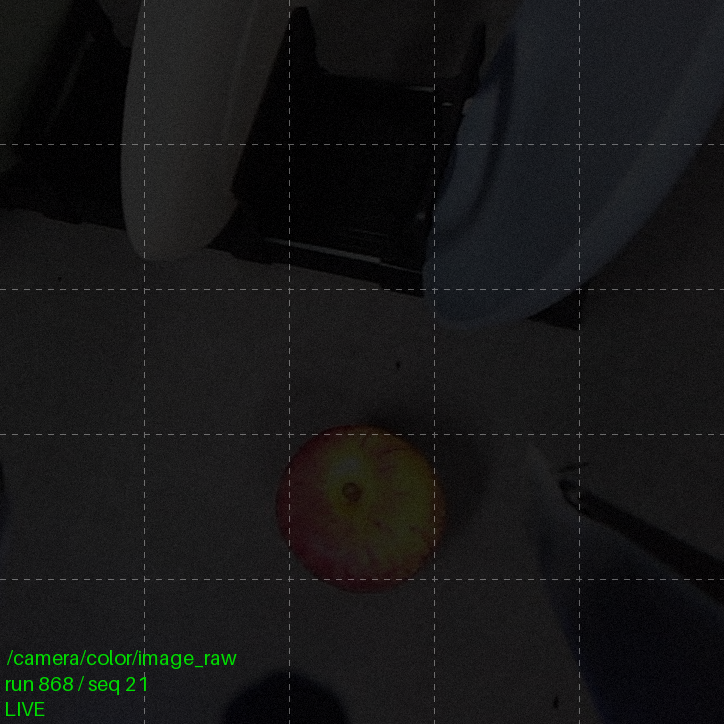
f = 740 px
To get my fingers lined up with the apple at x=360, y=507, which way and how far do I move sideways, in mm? 36mm to the right.
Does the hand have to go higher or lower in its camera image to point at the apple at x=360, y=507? Down.
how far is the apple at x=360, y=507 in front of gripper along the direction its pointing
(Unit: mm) Roughly 147mm.
